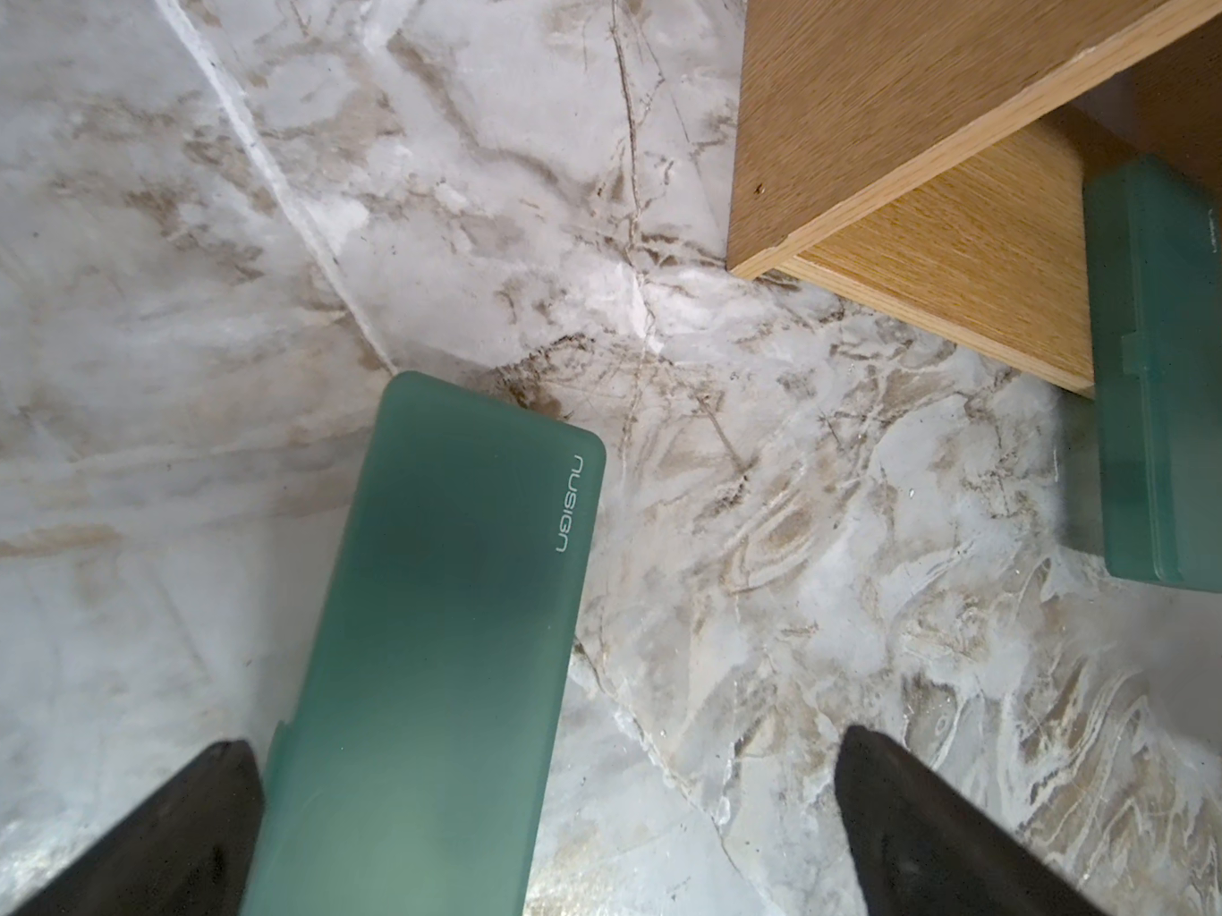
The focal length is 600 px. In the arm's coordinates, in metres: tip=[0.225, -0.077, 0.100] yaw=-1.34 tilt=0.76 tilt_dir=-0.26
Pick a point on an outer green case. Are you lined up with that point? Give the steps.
Outer green case: pixel (412, 752)
Where the gripper would land if lowered vertically: (451, 685)
Error right in the image ≈ -0.009 m
Error up in the image ≈ -0.013 m
Image right, in the arm's axes = (cos(yaw), sin(yaw)) = (cos(-1.34), sin(-1.34)) = (0.229, -0.973)
Image up, in the arm's axes = (-sin(yaw), cos(yaw)) = (0.973, 0.229)
Move = error right × image right + error up × image up = -0.009 × (0.229, -0.973) + (-0.013) × (0.973, 0.229) = (-0.015, 0.006) m
Goal = tip + move = (0.225, -0.077) + (-0.015, 0.006) = (0.210, -0.071) m
Length of the move = √((-0.015)² + 0.006²) = 0.016 m
Lined up (within 0.02 m)? 0.016 < 0.02, so yes
